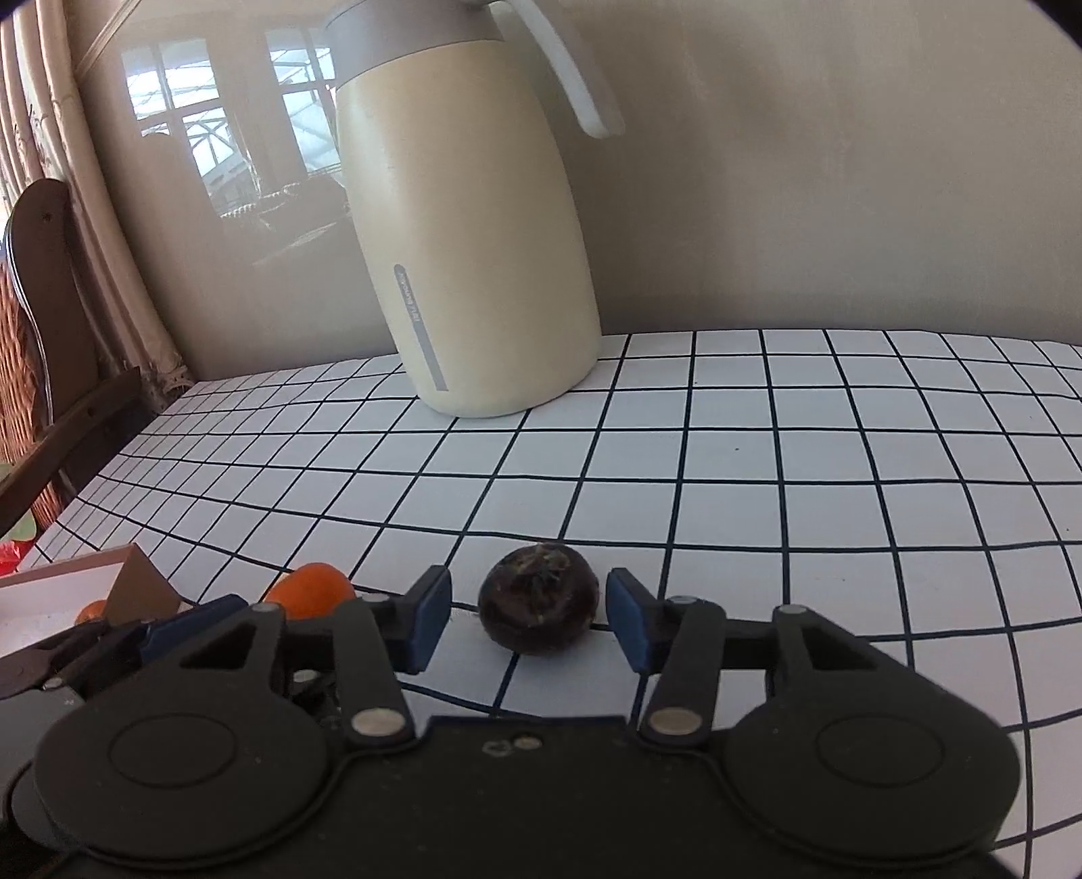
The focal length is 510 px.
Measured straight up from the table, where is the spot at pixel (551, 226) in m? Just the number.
0.102
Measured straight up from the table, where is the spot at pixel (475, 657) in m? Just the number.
0.000
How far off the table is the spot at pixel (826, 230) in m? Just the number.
0.065
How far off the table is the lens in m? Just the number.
0.158
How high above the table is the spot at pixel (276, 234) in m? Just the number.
0.139
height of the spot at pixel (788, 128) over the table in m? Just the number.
0.139
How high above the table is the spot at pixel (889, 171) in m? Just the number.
0.112
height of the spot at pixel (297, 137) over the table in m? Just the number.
0.224
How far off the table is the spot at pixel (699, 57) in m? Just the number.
0.194
